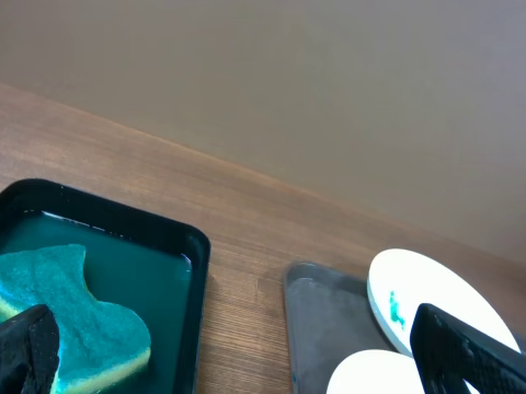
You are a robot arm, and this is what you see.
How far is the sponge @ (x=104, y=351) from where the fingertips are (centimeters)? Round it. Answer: roughly 16 cm
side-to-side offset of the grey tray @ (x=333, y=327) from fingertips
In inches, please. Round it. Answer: right by 4 in
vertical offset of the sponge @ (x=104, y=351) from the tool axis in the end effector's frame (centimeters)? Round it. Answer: down by 11 cm
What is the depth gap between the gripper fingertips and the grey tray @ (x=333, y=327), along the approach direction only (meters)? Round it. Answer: roughly 0.20 m
